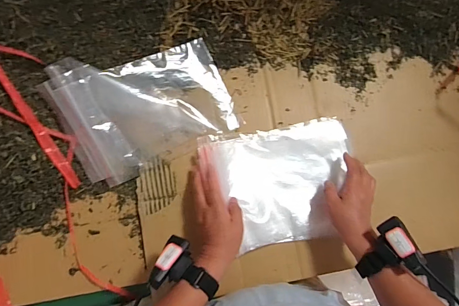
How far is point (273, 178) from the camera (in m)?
0.550
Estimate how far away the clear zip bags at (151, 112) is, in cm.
52.9
